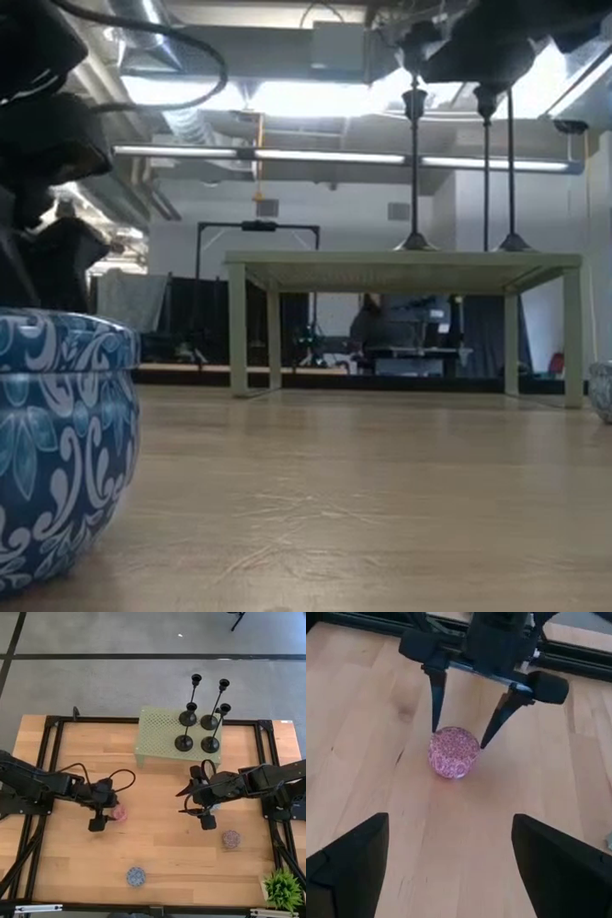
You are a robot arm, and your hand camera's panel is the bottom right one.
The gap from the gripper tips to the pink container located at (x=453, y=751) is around 256mm.
